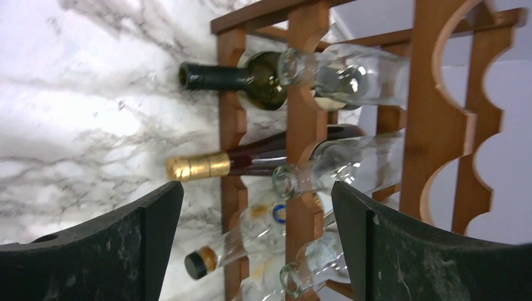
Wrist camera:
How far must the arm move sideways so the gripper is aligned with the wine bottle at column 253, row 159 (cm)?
1.1 cm to the left

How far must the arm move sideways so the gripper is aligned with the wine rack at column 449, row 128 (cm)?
12.0 cm to the right

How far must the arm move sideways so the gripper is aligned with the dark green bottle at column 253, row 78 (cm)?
1.0 cm to the left

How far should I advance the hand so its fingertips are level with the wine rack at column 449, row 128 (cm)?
~3.9 cm

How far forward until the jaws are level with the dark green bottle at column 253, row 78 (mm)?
~187 mm

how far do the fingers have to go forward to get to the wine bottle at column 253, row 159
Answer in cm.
~12.2 cm

